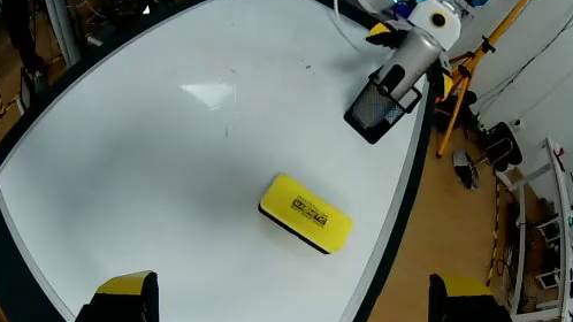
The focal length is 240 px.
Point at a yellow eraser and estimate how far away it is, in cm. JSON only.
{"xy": [289, 201], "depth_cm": 28.0}
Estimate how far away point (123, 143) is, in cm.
27.5
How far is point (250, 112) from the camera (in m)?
0.35
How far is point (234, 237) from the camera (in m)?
0.27
